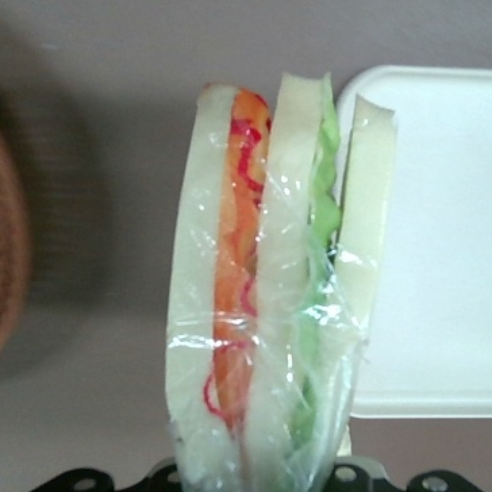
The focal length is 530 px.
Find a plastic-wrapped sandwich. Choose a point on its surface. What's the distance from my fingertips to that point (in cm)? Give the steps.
Where the fingertips would meet: pixel (279, 431), depth ≈ 16.3 cm
Plastic-wrapped sandwich: pixel (275, 276), depth ≈ 11.1 cm
Forward = object depth - fingertip depth = 11.1 - 16.3 = -5.2 cm
Right of the fingertips ≈ 0.3 cm
Down from the fingertips ≈ -5.0 cm
Straight-line distance = sqrt(forward^2 + right^2 + down^2) = sqrt((-5.2)^2 + 0.3^2 + (-5.0)^2) = 7.2 cm
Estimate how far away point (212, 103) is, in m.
0.131
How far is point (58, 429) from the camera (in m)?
0.428
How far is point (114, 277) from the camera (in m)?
0.378
